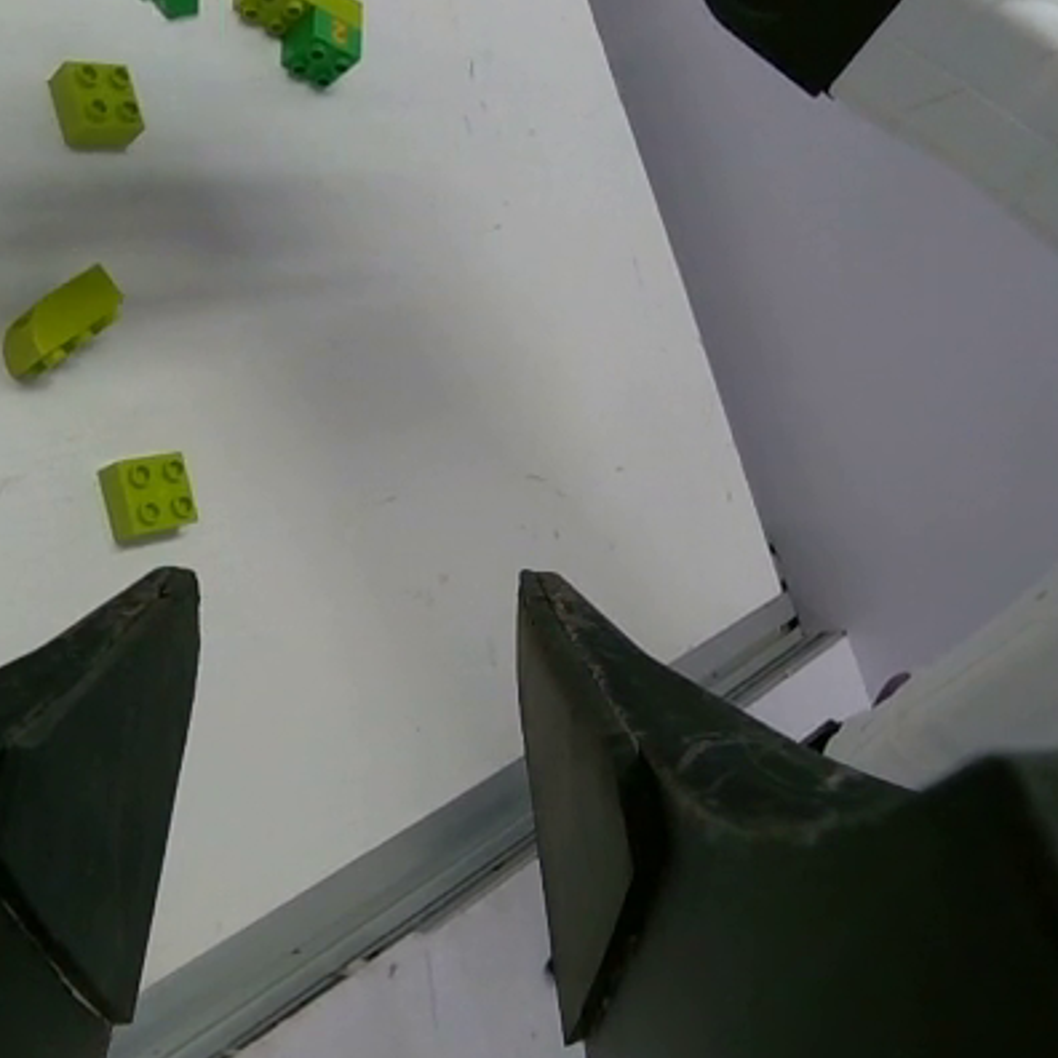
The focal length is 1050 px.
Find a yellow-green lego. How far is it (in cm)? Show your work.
Position in the image: (81, 305)
Endpoints: (7, 365), (114, 281)
Size in the image = sqrt((114 - 7)**2 + (365 - 281)**2) = 136 px
Real size ~ 5.5 cm
Distance = focal length * real size / size in the image = 1050 * 5.5 / 136 = 42.5 cm
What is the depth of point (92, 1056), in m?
0.101
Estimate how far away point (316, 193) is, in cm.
56.7
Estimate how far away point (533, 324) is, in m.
0.661
